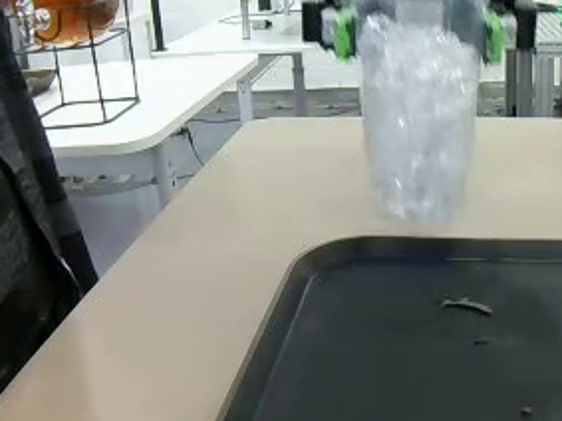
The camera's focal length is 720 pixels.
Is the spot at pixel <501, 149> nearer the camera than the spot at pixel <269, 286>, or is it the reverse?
spot at pixel <269, 286>
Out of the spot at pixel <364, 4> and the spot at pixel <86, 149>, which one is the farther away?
spot at pixel <86, 149>
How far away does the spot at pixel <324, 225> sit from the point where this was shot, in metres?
0.598
